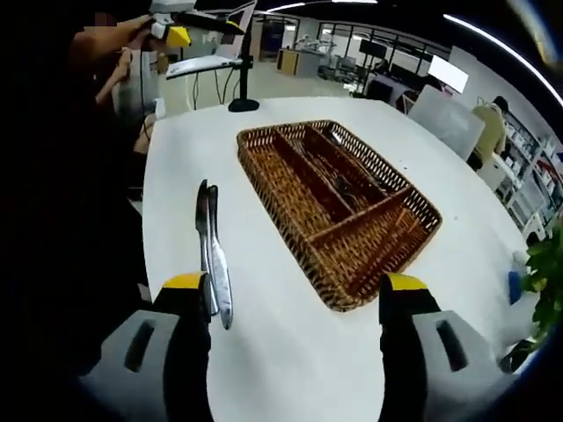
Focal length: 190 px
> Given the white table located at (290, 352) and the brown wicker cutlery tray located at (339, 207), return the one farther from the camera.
brown wicker cutlery tray
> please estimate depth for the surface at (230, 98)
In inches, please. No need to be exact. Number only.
105
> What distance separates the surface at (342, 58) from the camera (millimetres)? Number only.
4288
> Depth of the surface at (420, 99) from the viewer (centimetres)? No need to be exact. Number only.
80
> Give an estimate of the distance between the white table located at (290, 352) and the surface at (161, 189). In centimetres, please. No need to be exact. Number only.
33
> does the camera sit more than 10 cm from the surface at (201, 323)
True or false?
false
